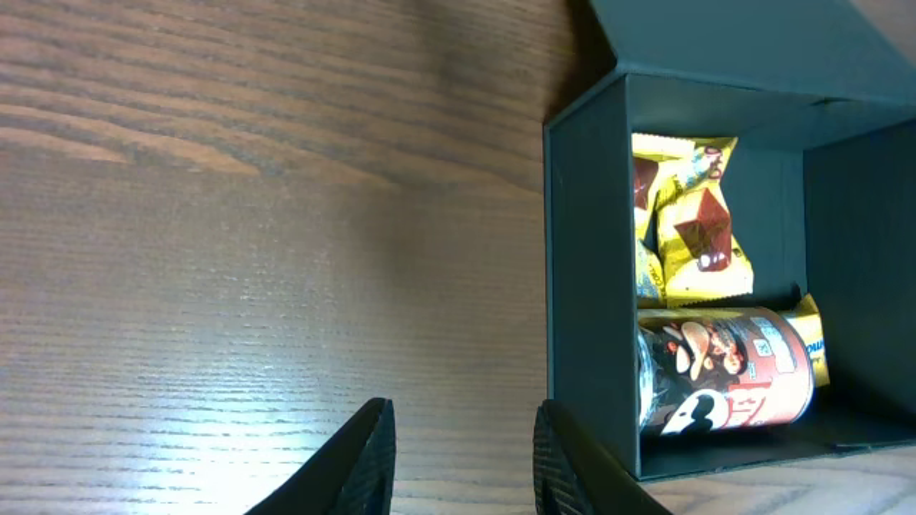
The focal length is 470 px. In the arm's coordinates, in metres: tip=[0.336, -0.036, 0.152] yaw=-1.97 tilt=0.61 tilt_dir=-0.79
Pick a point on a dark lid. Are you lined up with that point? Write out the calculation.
Dark lid: at (777, 45)
Where the gripper would land, going straight down: (381, 347)
Gap right in the image ≈ 0.197 m
Gap up in the image ≈ 0.163 m
Image right, in the arm's axes = (cos(yaw), sin(yaw)) = (cos(-1.97), sin(-1.97)) = (-0.389, -0.921)
Image up, in the arm's axes = (-sin(yaw), cos(yaw)) = (0.921, -0.389)
Move = gap right · image right + gap up · image up = 0.197 · (-0.389, -0.921) + 0.163 · (0.921, -0.389) = (0.073, -0.245) m
Target = tip + move = (0.336, -0.036) + (0.073, -0.245) = (0.409, -0.281) m
Distance to move = √(0.073² + (-0.245)²) = 0.256 m
Lined up (within 0.02 m)? 0.256 ≥ 0.02, so no
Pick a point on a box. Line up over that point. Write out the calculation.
Box: at (780, 73)
Where the gripper would land, going straight down: (381, 347)
Gap right in the image ≈ 0.187 m
Gap up in the image ≈ 0.142 m
Image right, in the arm's axes = (cos(yaw), sin(yaw)) = (cos(-1.97), sin(-1.97)) = (-0.389, -0.921)
Image up, in the arm's axes = (-sin(yaw), cos(yaw)) = (0.921, -0.389)
Move = gap right · image right + gap up · image up = 0.187 · (-0.389, -0.921) + 0.142 · (0.921, -0.389) = (0.058, -0.227) m
Target = tip + move = (0.336, -0.036) + (0.058, -0.227) = (0.394, -0.263) m
Distance to move = √(0.058² + (-0.227)²) = 0.234 m
Lined up before the move (within 0.02 m)? 0.234 ≥ 0.02, so no
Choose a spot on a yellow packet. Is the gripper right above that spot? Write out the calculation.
Yellow packet: at (707, 269)
Where the gripper would land, going straight down: (381, 347)
Gap right in the image ≈ 0.173 m
Gap up in the image ≈ 0.045 m
Image right, in the arm's axes = (cos(yaw), sin(yaw)) = (cos(-1.97), sin(-1.97)) = (-0.389, -0.921)
Image up, in the arm's axes = (-sin(yaw), cos(yaw)) = (0.921, -0.389)
Move = gap right · image right + gap up · image up = 0.173 · (-0.389, -0.921) + 0.045 · (0.921, -0.389) = (-0.026, -0.177) m
Target = tip + move = (0.336, -0.036) + (-0.026, -0.177) = (0.310, -0.213) m
Distance to move = √((-0.026)² + (-0.177)²) = 0.179 m
Lined up (within 0.02 m)? 0.179 ≥ 0.02, so no
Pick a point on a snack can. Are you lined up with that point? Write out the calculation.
Snack can: at (726, 376)
Where the gripper would land, going straight down: (381, 347)
Gap right in the image ≈ 0.155 m
Gap up in the image ≈ -0.009 m
Image right, in the arm's axes = (cos(yaw), sin(yaw)) = (cos(-1.97), sin(-1.97)) = (-0.389, -0.921)
Image up, in the arm's axes = (-sin(yaw), cos(yaw)) = (0.921, -0.389)
Move = gap right · image right + gap up · image up = 0.155 · (-0.389, -0.921) + (-0.009) · (0.921, -0.389) = (-0.069, -0.139) m
Target = tip + move = (0.336, -0.036) + (-0.069, -0.139) = (0.267, -0.175) m
Distance to move = √((-0.069)² + (-0.139)²) = 0.155 m
Lined up (within 0.02 m)? 0.155 ≥ 0.02, so no
